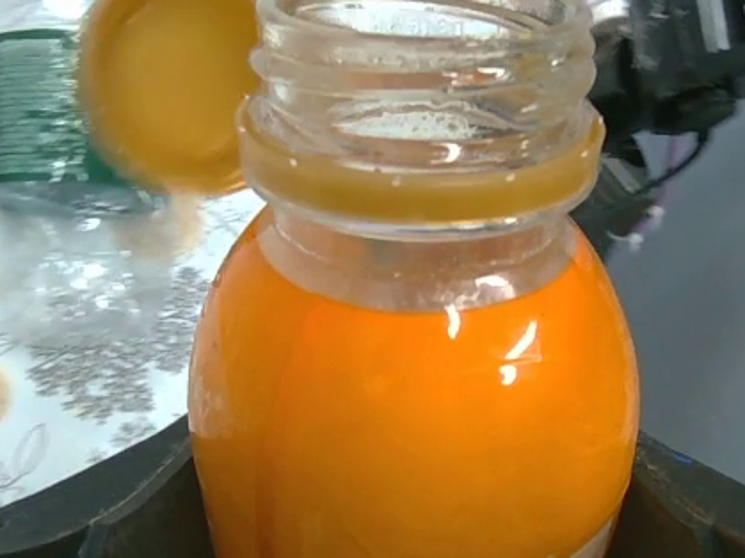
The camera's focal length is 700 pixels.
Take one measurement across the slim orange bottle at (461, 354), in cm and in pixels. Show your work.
Real size: about 6.0 cm
Edge pixels: (194, 354), (633, 354)
Size in the image = 633 - 194 = 439 px
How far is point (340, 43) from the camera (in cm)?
6.4
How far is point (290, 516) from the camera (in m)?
0.082
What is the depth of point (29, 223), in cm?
27.7
